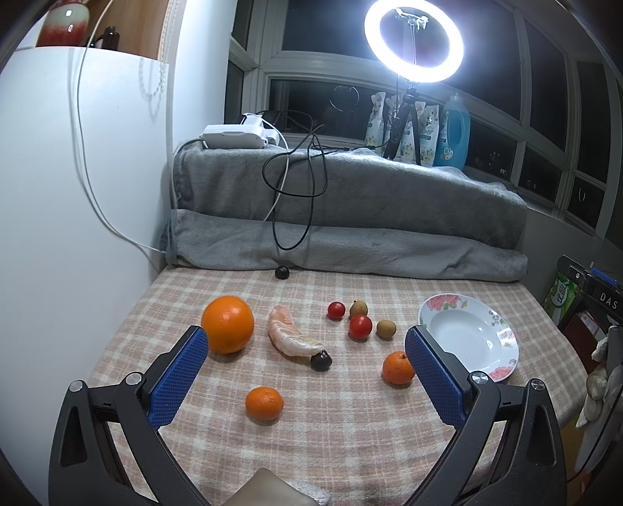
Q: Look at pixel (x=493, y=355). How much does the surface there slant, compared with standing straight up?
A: 59 degrees
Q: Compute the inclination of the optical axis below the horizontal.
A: 29 degrees
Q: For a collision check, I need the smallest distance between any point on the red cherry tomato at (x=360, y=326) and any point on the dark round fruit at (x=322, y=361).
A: 50 mm
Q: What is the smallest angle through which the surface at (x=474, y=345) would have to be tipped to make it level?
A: 2 degrees
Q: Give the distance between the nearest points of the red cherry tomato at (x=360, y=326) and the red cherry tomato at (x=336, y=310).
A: 25 mm
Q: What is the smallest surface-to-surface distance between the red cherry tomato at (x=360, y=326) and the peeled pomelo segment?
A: 53 mm
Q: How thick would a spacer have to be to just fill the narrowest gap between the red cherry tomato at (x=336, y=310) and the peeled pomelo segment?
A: 51 mm
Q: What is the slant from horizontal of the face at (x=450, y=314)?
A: 30 degrees
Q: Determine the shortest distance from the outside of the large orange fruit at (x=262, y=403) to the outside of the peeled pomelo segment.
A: 58 mm
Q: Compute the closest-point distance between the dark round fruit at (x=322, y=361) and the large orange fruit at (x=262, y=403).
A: 62 mm
